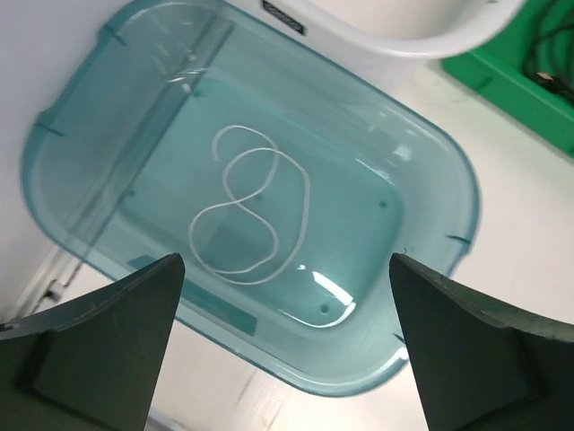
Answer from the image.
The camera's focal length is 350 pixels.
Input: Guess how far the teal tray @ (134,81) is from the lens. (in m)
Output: 0.338
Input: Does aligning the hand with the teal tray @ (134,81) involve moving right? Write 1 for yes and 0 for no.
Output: 0
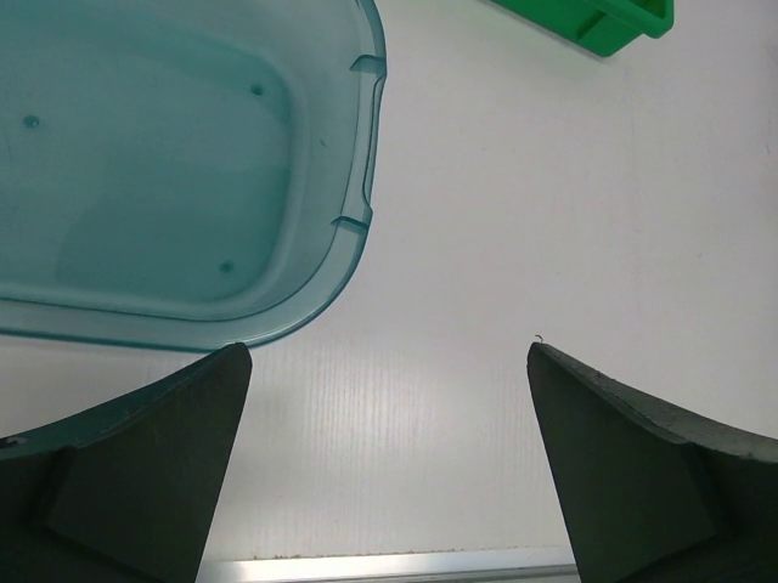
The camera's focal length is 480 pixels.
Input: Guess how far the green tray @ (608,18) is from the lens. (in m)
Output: 0.416
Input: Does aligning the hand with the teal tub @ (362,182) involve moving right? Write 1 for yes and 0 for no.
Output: 0
